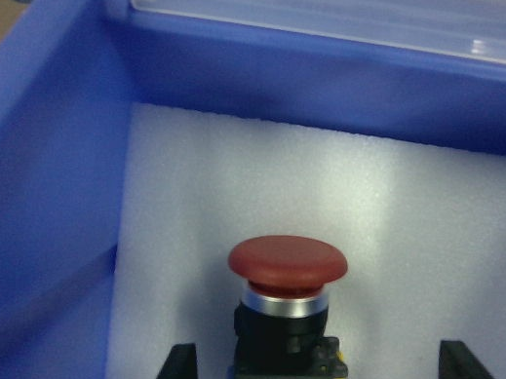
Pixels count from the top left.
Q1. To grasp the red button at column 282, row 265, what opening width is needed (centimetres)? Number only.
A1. 4

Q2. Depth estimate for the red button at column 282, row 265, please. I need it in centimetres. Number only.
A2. 14

